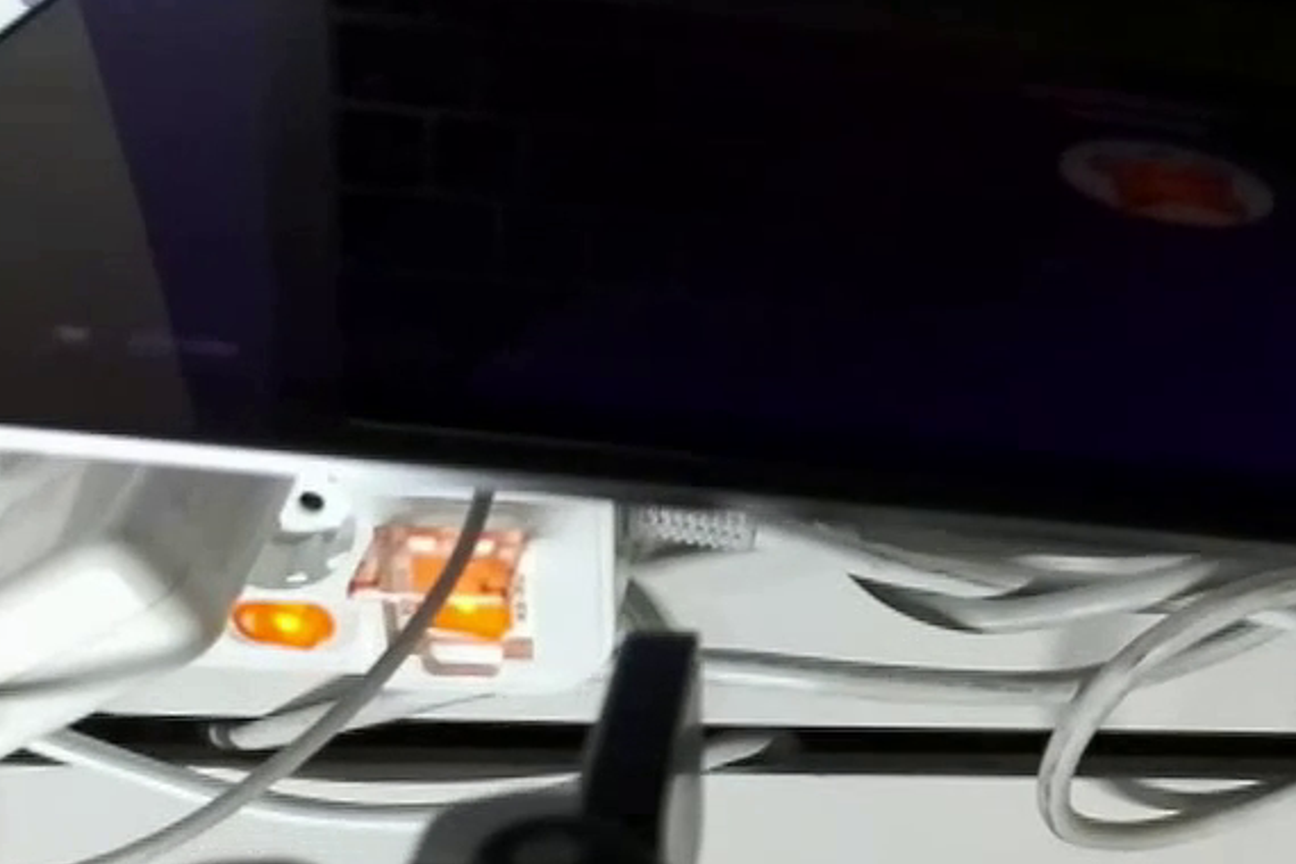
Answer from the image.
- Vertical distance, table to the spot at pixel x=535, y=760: 0 mm
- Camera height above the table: 331 mm
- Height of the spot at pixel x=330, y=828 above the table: 0 mm
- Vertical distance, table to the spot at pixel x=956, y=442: 202 mm
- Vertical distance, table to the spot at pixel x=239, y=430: 213 mm
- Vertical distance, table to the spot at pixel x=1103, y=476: 205 mm
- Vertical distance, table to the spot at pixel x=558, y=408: 203 mm
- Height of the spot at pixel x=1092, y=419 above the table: 196 mm
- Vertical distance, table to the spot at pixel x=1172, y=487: 207 mm
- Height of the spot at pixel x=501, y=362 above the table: 196 mm
